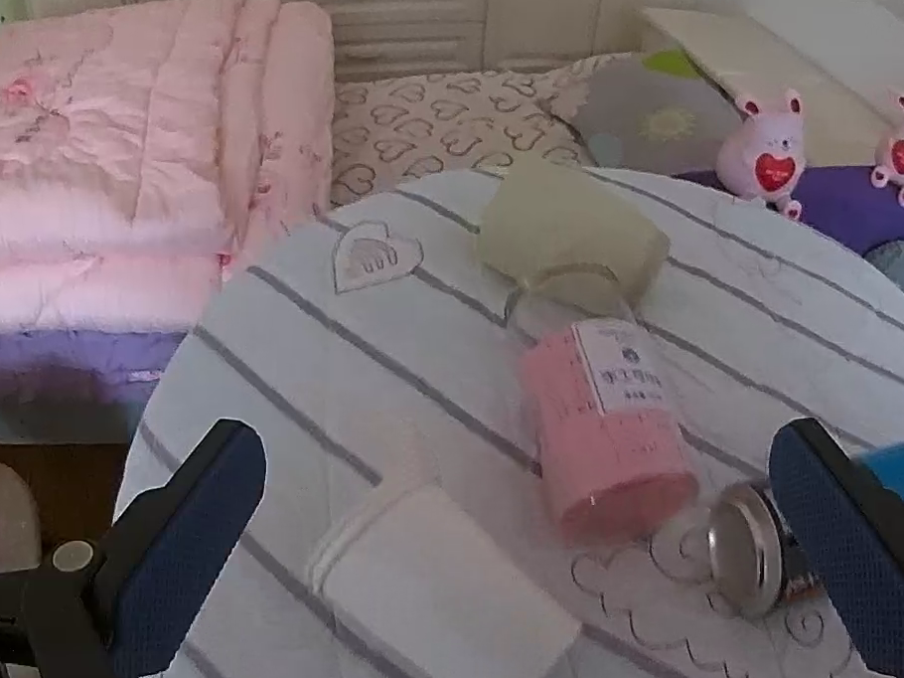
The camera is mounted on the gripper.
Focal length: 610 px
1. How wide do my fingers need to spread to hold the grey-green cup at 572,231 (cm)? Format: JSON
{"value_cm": 10.5}
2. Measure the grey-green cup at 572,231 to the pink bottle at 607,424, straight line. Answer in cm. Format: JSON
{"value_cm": 12.8}
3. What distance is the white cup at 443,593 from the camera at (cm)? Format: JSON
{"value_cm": 19.2}
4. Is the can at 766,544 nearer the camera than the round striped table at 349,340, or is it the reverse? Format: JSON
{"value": "can"}
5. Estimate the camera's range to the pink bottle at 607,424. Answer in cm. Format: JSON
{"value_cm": 24.8}
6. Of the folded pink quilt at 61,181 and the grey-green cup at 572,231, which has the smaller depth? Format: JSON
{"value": "grey-green cup"}
